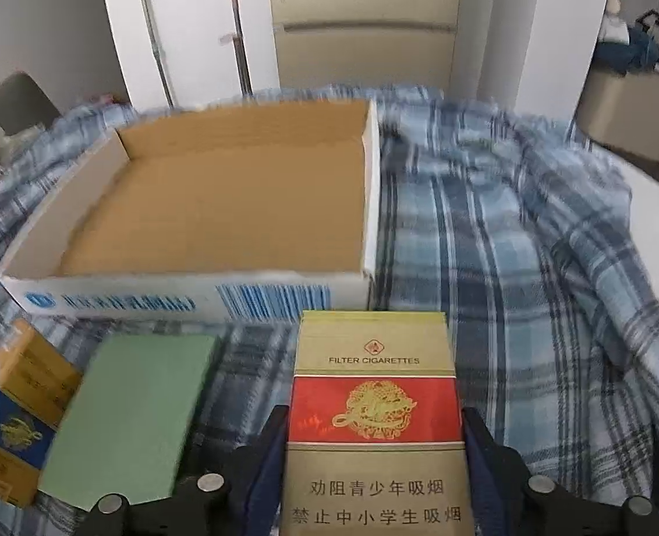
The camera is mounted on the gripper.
In this image, is point (421, 362) over 10in away from the camera?
=> No.
Depth reading at point (218, 515)?
=> About 2.5in.
Work out which of point (264, 341) and point (345, 45) is closer to the camera.
=> Point (264, 341).
Tell me the distance between the camera and point (163, 82).
=> About 57.0in.
Can you tell how far point (503, 147) is from the camera?
=> About 9.3in.
